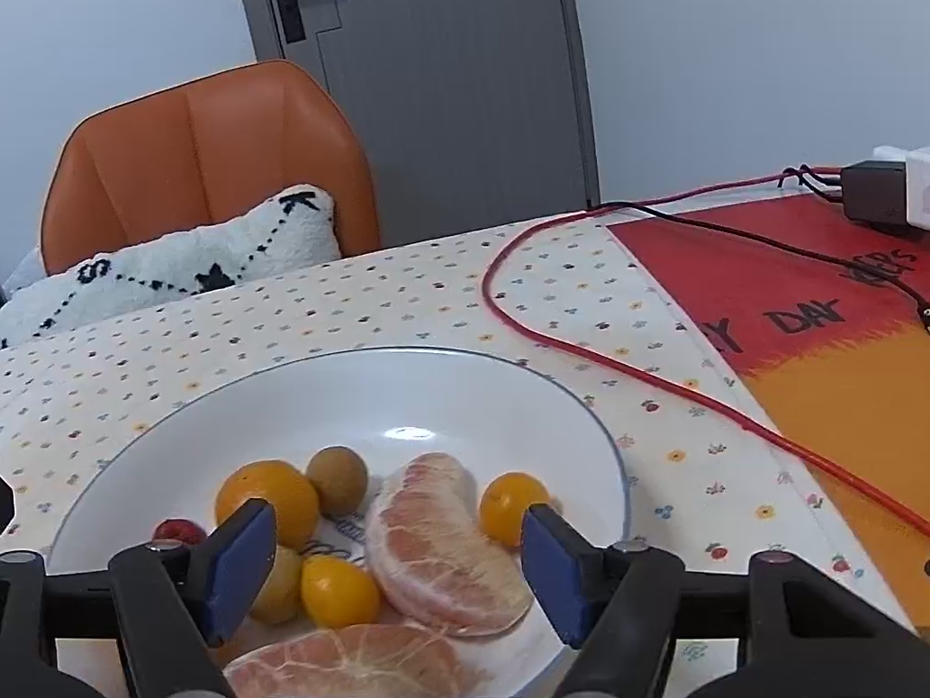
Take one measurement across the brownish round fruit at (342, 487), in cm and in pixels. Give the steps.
Real span ~ 2.8 cm
Edges: (327, 448), (353, 513)
Span in the image = sqrt((353 - 327)**2 + (513 - 448)**2) = 70 px
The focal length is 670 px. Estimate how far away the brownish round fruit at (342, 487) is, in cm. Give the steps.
Distance = focal length * real span / span in the image = 670 * 2.8 / 70 = 26.8 cm
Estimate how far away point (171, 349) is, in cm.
46.3
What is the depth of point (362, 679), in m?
0.173
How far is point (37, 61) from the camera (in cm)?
161.6
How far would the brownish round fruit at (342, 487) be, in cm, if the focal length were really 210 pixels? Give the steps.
Distance = focal length * real span / span in the image = 210 * 2.8 / 70 = 8.4 cm
